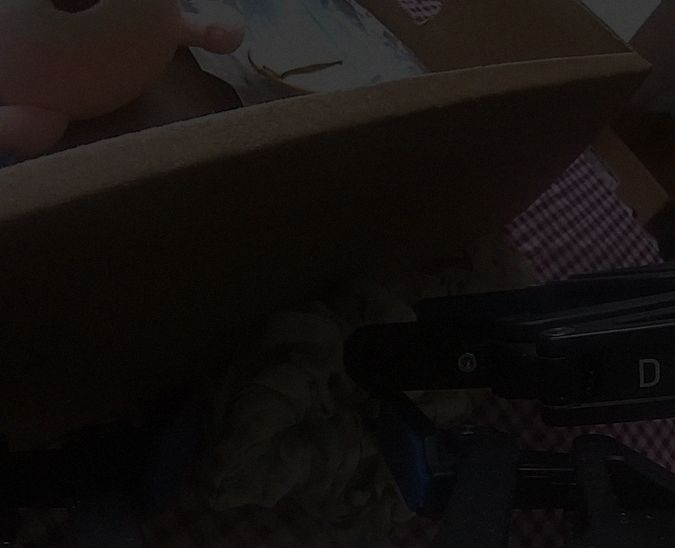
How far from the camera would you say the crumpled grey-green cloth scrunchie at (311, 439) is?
Around 6.1 inches

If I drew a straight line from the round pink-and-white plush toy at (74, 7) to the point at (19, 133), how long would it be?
Around 1.9 inches

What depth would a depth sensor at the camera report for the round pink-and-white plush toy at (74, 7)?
Around 6.6 inches

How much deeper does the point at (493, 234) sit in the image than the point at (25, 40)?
Around 4.5 inches

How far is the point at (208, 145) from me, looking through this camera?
Around 3.5 inches

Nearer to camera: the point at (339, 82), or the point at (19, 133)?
The point at (19, 133)

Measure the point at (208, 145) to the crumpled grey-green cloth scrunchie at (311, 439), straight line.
Around 3.7 inches

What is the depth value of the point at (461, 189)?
Around 7.1 inches

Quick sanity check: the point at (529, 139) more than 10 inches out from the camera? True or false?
False

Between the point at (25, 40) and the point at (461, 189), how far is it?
Around 6.1 inches

